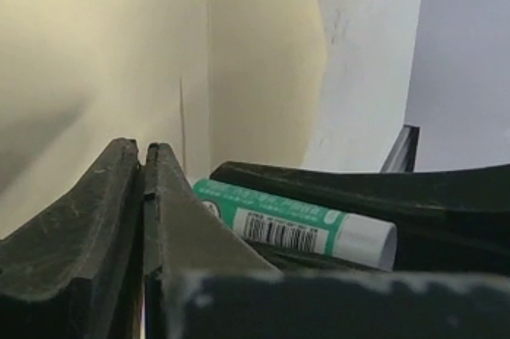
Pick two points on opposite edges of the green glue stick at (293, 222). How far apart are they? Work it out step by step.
Real size ≈ 1.3 cm
Edges: (287, 248), (298, 202)
Apparent size = √((298 − 287)² + (248 − 202)²) = 47 px
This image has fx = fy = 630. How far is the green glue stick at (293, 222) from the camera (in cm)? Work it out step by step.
Distance = focal length × real size ÷ apparent size = 630 × 1.3 ÷ 47 = 17.4 cm
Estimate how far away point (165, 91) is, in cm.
20.6
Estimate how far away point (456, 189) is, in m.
0.171
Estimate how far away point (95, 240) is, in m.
0.087
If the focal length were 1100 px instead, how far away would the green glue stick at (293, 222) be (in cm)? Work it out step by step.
Distance = focal length × real size ÷ apparent size = 1100 × 1.3 ÷ 47 = 30.4 cm
